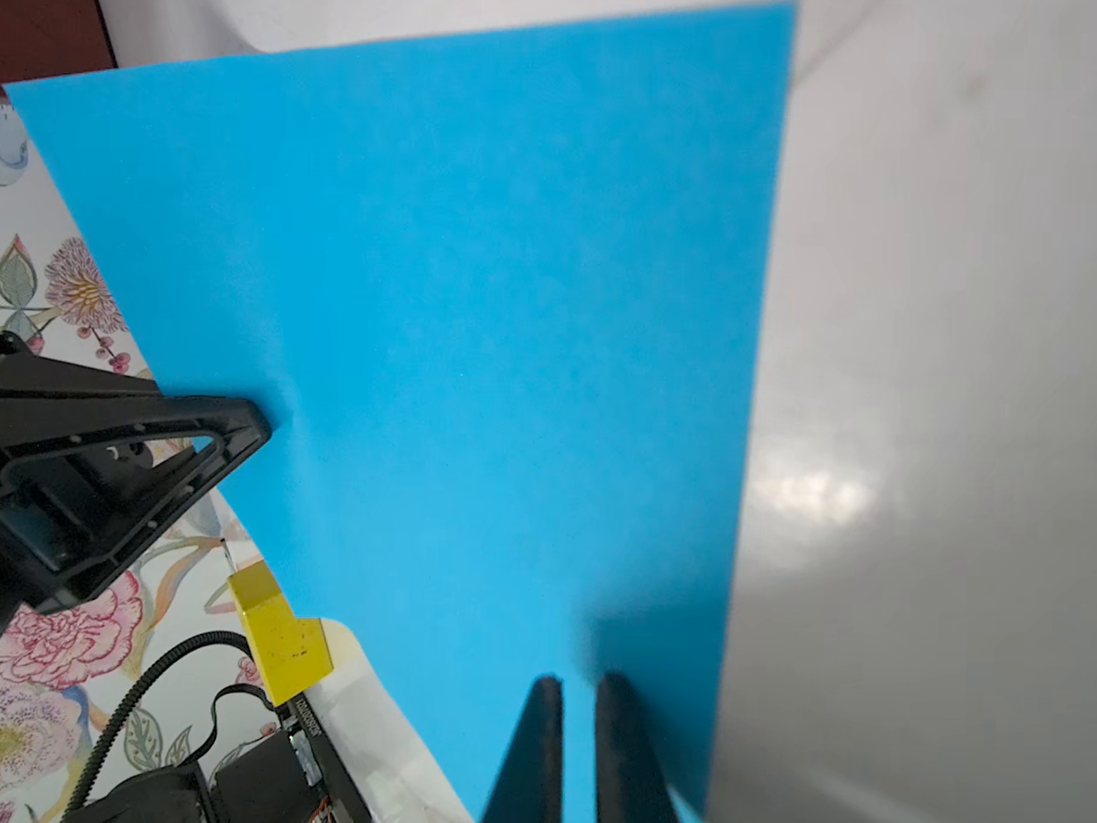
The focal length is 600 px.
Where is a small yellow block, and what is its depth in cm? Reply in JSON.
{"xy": [288, 644], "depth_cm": 28.8}
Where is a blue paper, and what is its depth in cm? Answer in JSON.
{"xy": [437, 243], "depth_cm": 8.4}
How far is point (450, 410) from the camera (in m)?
0.100
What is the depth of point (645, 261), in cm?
6.1
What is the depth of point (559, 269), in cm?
7.0
